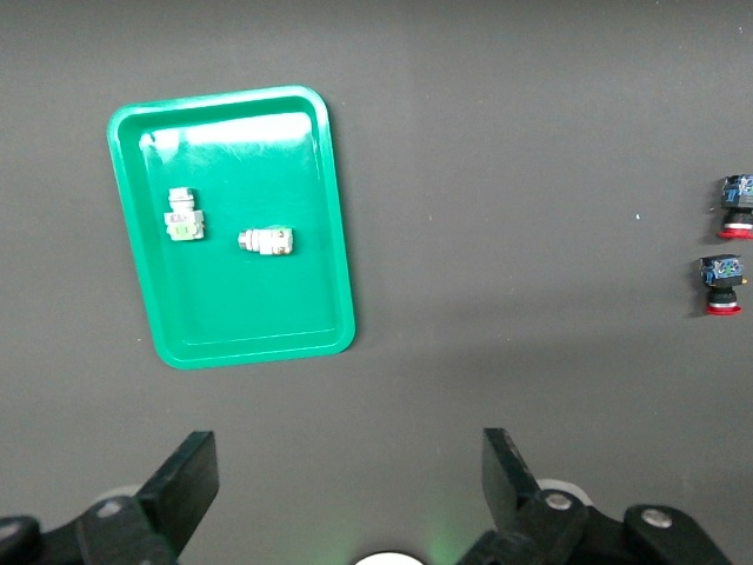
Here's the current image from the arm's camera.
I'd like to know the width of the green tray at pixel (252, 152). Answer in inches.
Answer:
10.5in
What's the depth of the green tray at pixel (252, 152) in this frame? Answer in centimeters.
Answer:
56.8cm
